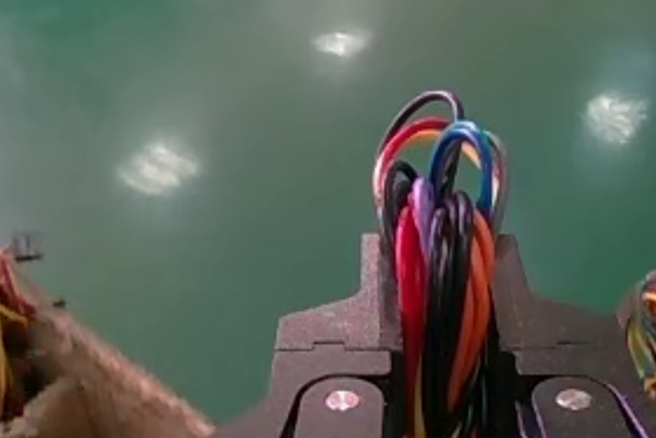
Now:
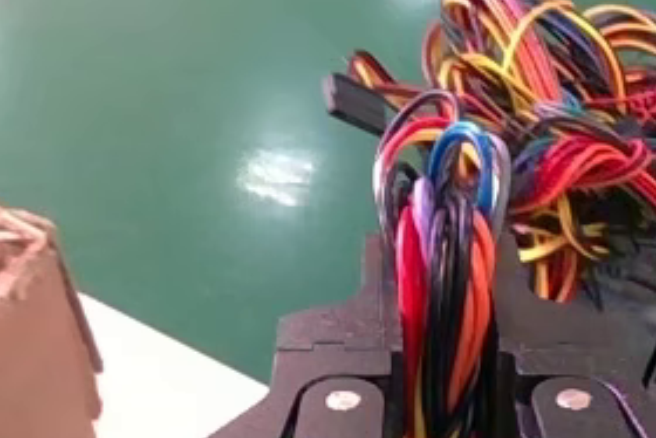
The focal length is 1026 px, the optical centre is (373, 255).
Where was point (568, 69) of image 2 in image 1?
out of view
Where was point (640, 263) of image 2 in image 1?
out of view
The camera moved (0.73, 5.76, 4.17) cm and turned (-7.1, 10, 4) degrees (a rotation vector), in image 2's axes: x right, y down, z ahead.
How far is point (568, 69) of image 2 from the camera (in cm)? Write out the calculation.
Match in image 1: out of view, so can't triangulate
Depth ≈ 44.0 cm
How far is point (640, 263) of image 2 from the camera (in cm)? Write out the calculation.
Match in image 1: out of view, so can't triangulate
Depth ≈ 36.2 cm
